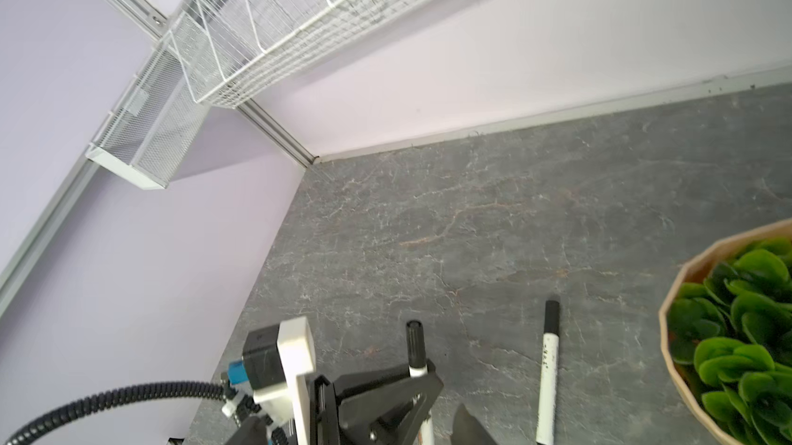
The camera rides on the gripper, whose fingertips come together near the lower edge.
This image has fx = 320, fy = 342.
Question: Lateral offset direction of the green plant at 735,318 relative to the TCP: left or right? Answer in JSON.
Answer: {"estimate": "right"}

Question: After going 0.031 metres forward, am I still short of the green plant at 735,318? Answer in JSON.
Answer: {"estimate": true}

